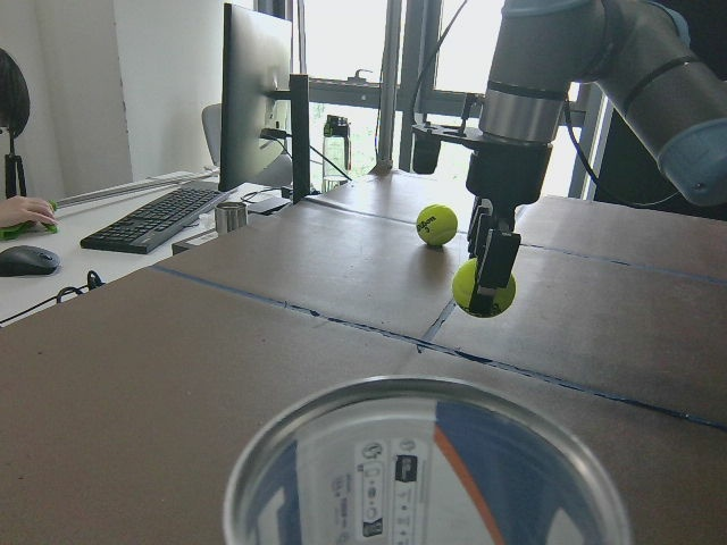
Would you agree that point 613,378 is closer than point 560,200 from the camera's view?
Yes

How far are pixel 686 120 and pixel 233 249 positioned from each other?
1.983 ft

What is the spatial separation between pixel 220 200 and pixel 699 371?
1.127m

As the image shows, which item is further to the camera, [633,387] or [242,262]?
[242,262]

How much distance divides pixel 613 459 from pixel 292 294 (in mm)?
403

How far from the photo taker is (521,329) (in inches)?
24.38

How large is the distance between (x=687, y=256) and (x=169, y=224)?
3.265ft

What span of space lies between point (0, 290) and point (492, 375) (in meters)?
0.782

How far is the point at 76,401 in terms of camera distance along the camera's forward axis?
17.97 inches

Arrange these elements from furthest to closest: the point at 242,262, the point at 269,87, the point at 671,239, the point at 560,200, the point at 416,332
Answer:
the point at 560,200
the point at 269,87
the point at 671,239
the point at 242,262
the point at 416,332

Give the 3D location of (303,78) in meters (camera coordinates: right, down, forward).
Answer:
(-0.126, -0.414, 1.115)

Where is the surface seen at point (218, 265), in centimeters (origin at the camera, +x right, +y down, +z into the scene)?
(-20.5, -1.3, 74.8)

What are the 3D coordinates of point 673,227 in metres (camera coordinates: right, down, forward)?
(0.616, -0.093, 1.047)

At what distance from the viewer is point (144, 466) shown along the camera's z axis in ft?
1.285

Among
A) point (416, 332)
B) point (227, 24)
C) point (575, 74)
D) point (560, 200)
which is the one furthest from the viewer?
point (560, 200)

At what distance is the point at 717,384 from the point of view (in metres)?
0.536

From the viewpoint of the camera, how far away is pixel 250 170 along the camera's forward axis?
1091 millimetres

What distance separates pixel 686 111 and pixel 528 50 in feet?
0.449

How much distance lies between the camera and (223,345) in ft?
1.814

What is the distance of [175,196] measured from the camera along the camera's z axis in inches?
51.94

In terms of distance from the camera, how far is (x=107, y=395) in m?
0.465

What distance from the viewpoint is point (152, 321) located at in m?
0.590
